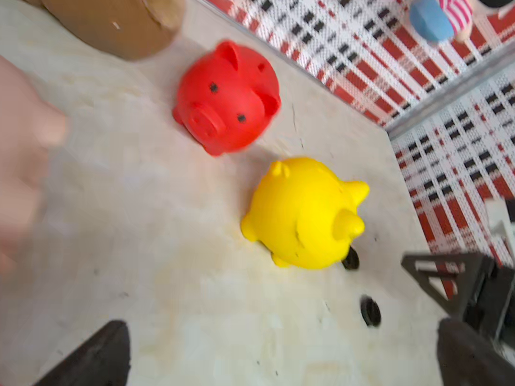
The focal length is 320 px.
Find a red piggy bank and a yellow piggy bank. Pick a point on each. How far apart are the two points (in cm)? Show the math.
Red piggy bank: pixel (227, 105), depth ≈ 30.4 cm
Yellow piggy bank: pixel (303, 218), depth ≈ 30.4 cm
Offset across the image ≈ 12.3 cm
Depth offset = 30.4 - 30.4 = 0.0 cm
Total distance = √(offset across the image² + depth offset²) = √(12.3² + 0.0²) = 12.3 cm
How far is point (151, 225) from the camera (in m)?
0.282
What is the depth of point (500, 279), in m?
0.289
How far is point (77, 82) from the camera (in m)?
0.298
